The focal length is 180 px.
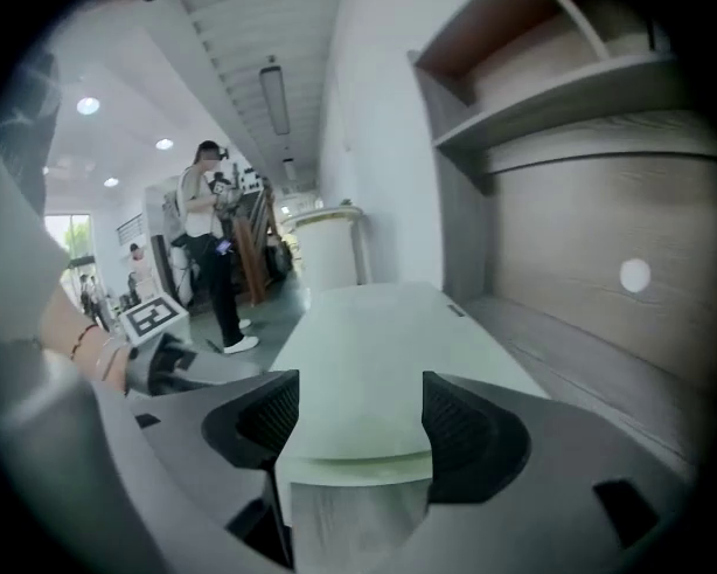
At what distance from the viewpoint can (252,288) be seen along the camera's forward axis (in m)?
2.080

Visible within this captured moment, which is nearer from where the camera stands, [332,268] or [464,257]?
[464,257]

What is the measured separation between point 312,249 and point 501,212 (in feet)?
2.618

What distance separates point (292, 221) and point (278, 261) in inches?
100.92

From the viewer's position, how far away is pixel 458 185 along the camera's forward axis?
0.301m

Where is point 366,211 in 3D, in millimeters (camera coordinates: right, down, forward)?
(52, -522, 1158)

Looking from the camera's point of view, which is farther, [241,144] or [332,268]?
[241,144]

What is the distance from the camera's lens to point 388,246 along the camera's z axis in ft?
3.101

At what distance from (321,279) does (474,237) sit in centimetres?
74.6

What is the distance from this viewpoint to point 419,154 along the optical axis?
1.634ft

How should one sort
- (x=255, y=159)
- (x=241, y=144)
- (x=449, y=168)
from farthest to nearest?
(x=255, y=159)
(x=241, y=144)
(x=449, y=168)

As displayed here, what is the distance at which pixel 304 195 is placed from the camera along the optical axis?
3859mm

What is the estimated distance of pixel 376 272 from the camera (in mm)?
1235

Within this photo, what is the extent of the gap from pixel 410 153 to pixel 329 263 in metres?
0.615

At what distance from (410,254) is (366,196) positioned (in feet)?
1.990

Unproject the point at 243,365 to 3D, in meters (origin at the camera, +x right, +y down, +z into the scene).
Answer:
(-0.095, 0.064, 0.124)

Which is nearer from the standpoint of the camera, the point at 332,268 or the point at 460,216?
the point at 460,216

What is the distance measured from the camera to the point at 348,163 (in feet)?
4.154

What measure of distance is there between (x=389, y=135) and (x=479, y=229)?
2.047 feet

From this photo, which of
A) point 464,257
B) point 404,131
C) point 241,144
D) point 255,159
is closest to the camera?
point 464,257

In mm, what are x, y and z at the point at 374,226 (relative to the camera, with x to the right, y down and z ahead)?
(100, -385, 1082)

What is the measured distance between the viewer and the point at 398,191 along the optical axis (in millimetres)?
697

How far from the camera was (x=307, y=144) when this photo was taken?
8.461 feet
